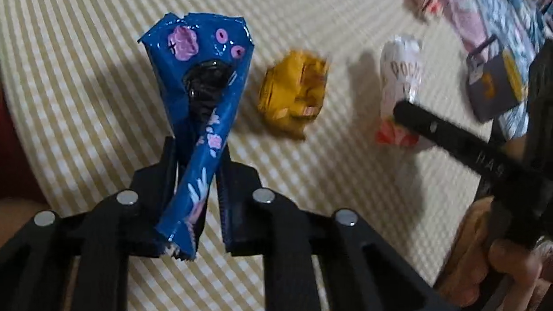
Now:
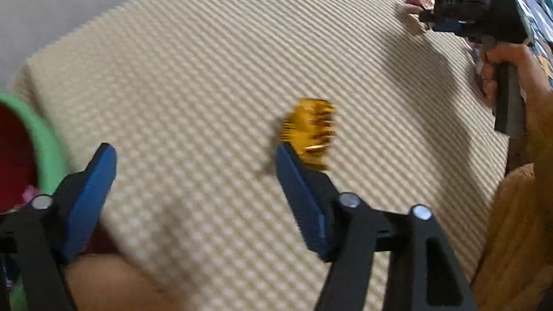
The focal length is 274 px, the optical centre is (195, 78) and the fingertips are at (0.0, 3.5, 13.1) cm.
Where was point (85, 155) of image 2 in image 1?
[20, 75]
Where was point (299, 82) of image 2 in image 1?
[288, 32]
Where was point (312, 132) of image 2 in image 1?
[296, 92]
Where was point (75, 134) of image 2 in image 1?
[15, 48]
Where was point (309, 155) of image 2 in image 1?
[290, 119]
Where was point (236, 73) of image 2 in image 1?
[216, 5]
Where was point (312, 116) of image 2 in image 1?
[300, 72]
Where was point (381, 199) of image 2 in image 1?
[358, 189]
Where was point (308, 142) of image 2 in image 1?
[290, 103]
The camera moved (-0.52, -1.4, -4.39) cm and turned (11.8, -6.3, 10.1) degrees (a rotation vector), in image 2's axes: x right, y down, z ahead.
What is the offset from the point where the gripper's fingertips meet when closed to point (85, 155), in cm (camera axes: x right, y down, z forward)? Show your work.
In image 1: (20, 75)
Lens distortion: too large to triangulate
Depth ~ 21.6 cm
Right of the camera ~ -9.5 cm
Down from the camera ~ 6.7 cm
Offset = (right, down, depth) - fingertips = (-9.5, 6.7, 21.6) - (0.0, 3.5, 13.1) = (-9.5, 3.2, 8.5) cm
If I closed now, would that point be between the fingertips? no
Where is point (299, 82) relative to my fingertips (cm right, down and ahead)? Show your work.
In image 1: (288, 32)
Lens distortion: too large to triangulate
Depth ~ 26.0 cm
Right of the camera ~ 10.4 cm
Down from the camera ~ 0.4 cm
Offset = (right, down, depth) - fingertips = (10.4, 0.4, 26.0) - (0.0, 3.5, 13.1) = (10.4, -3.1, 12.9) cm
If I closed now, would that point be between the fingertips? no
